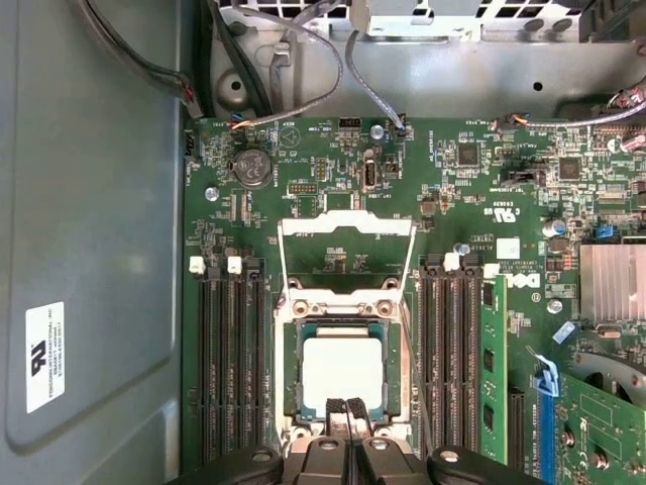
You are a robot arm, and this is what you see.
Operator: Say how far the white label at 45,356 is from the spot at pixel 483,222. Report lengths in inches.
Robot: 8.3
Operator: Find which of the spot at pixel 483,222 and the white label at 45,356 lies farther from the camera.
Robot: spot at pixel 483,222
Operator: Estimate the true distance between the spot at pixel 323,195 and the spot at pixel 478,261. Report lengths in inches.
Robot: 3.6
